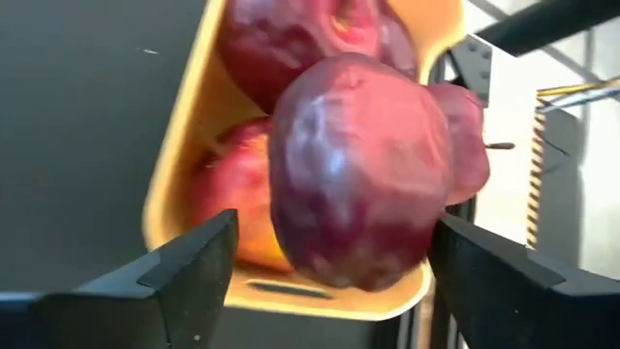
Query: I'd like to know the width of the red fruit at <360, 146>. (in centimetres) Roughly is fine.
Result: 6 cm
